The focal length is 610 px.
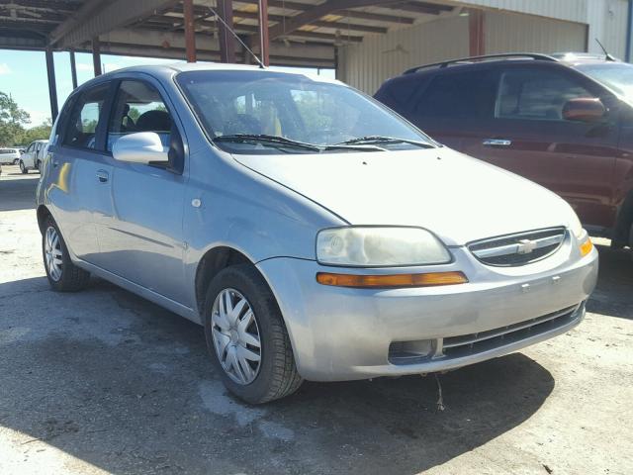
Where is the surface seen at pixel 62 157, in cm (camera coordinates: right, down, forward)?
(-194, -61, 464)

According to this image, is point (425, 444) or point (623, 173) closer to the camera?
point (425, 444)

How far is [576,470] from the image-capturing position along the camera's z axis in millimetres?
2361

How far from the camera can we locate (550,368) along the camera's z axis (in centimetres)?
331

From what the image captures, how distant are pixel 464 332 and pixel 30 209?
35.2 feet

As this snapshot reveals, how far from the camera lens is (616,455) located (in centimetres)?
246

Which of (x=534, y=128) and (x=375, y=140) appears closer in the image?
(x=375, y=140)

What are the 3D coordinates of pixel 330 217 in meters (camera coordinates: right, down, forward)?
(0.06, -0.08, 2.51)

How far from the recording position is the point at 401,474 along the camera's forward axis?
2.33 m

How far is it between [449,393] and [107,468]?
1614 mm

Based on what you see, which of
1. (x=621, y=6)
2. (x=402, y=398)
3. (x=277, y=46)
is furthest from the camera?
(x=277, y=46)

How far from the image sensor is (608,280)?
200 inches

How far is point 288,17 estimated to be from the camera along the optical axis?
57.1ft

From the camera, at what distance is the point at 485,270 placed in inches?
100.0

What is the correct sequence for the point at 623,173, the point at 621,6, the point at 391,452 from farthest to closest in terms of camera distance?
1. the point at 621,6
2. the point at 623,173
3. the point at 391,452

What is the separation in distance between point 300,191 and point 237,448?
1.12 metres

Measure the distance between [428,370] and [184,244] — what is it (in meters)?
1.43

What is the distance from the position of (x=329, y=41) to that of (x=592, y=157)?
58.1 ft

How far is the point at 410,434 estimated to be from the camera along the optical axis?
8.62 feet

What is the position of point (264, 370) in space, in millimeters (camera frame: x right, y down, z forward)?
(-233, 598, 2734)

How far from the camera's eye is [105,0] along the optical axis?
1630 cm

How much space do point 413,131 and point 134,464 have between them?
2.64m

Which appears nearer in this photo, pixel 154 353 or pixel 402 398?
pixel 402 398
